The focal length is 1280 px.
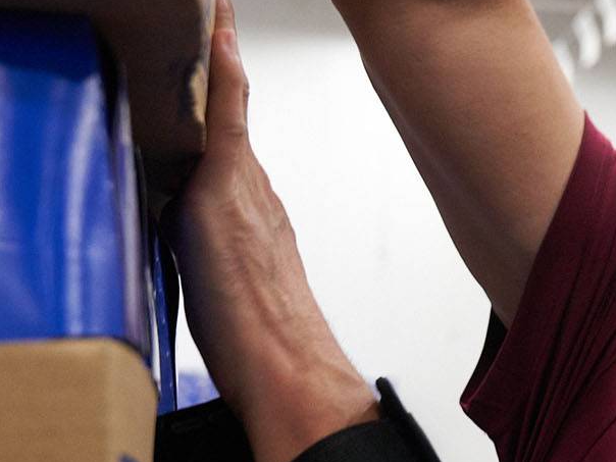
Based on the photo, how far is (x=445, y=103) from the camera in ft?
4.28

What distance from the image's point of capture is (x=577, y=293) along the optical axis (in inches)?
53.7

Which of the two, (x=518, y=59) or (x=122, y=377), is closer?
(x=122, y=377)

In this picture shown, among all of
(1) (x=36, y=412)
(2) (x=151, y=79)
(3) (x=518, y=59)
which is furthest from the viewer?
(3) (x=518, y=59)

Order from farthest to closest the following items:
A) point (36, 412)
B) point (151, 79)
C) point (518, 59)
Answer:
point (518, 59) → point (151, 79) → point (36, 412)

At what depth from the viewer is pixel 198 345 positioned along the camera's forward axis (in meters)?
0.95

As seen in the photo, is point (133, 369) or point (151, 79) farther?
point (151, 79)

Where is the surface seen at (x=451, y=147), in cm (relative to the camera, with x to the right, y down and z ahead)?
(15, -9, 132)

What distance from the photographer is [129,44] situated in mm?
742

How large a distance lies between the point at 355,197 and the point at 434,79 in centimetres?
806

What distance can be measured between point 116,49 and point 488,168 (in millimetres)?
656

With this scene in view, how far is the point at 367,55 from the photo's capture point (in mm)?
1373

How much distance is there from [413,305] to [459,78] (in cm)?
811

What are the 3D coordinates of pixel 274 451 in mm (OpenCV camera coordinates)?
(-23, 153, 886)

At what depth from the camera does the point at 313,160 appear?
31.1 ft

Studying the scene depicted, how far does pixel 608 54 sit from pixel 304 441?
9.93m

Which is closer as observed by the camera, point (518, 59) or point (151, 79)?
point (151, 79)

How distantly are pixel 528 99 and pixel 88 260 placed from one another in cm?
77

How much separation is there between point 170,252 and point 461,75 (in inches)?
17.1

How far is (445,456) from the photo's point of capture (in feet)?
29.0

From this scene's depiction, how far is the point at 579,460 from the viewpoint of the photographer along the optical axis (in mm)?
1354

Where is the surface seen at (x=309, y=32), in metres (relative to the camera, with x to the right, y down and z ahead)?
(0.02, -1.51, 9.81)

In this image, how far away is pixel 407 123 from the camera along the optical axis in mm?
1374
